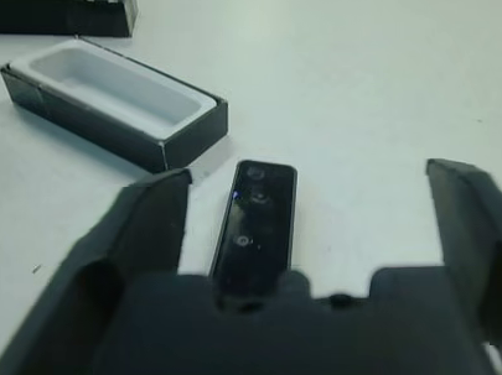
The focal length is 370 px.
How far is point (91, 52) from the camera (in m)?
0.20
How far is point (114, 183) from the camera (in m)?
0.17
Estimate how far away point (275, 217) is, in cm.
14.5
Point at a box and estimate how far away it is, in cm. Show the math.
Pixel: (93, 123)
Edges: (18, 58), (211, 146)
Size in pixels = √((211 − 18)² + (146 − 58)²) = 212 px
Actual size ≈ 10.7 cm
Depth = focal length × actual size / size in pixels = 370 × 10.7 / 212 = 18.7 cm
